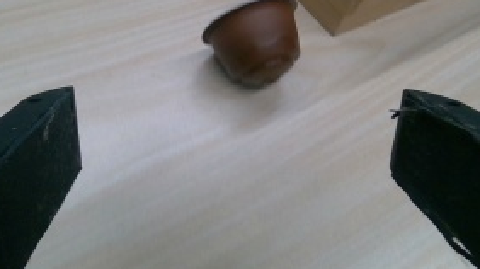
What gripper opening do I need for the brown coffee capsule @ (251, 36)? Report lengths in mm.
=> Approx. 45 millimetres.
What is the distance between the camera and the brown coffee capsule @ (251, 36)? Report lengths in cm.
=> Approx. 18.1 centimetres.
